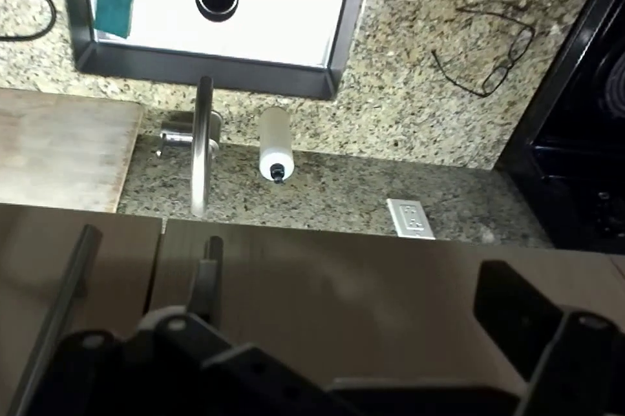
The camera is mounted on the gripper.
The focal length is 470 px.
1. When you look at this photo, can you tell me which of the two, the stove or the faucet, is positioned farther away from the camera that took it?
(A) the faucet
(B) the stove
(B)
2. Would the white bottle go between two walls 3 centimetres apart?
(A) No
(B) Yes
(A)
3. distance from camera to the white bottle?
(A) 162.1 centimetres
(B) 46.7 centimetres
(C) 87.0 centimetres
(C)
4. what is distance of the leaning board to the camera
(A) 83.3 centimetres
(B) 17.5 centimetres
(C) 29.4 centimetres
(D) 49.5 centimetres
(A)
